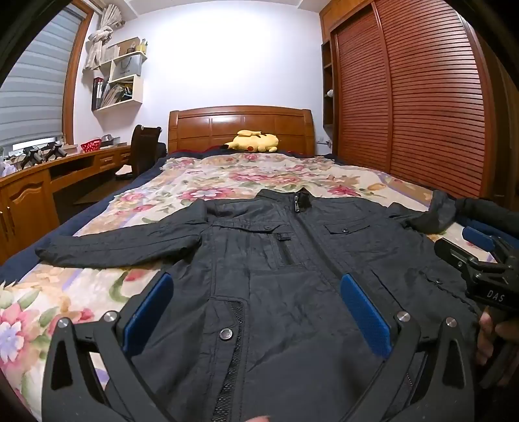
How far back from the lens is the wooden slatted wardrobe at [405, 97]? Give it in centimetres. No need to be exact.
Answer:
73
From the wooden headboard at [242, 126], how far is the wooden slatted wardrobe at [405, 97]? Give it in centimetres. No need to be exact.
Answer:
142
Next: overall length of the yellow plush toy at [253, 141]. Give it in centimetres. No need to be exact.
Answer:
39
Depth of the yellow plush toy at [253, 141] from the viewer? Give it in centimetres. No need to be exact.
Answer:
161
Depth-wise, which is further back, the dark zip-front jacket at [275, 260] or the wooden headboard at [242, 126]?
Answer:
wooden headboard
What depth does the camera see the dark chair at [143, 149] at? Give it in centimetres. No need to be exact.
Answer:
115
